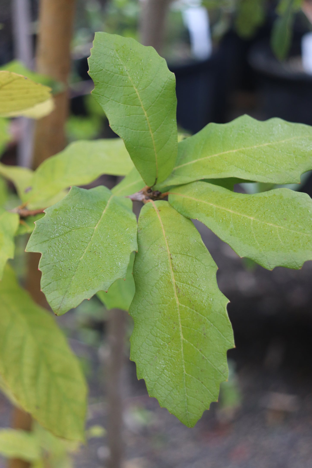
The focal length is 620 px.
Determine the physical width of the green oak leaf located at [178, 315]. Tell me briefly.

The true width of the green oak leaf located at [178, 315] is 44 mm.

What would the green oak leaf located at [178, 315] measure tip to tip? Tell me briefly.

A ruler laid along the green oak leaf located at [178, 315] would read about 110 mm.

